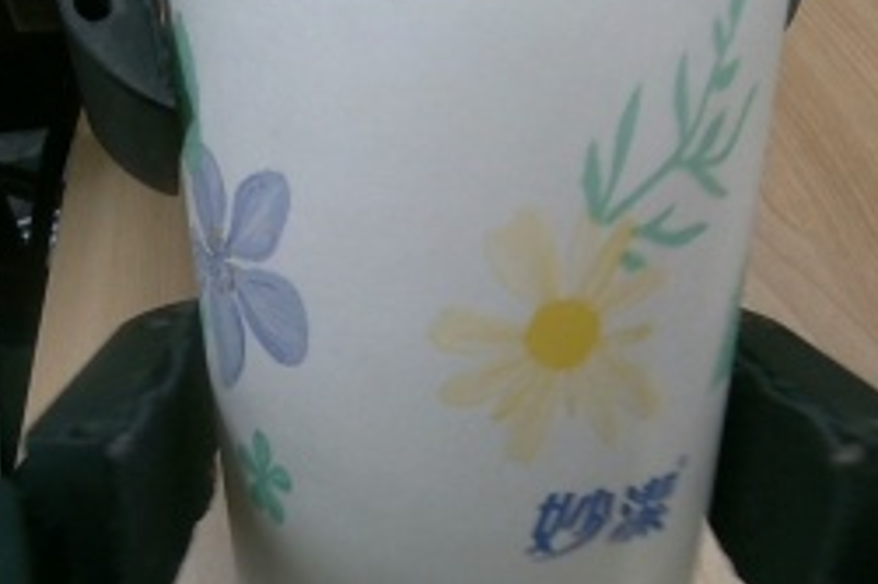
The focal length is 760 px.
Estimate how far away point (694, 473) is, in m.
0.075
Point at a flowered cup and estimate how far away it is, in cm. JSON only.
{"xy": [480, 61], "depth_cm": 5.5}
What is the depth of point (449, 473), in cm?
6.8
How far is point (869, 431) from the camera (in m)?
0.066
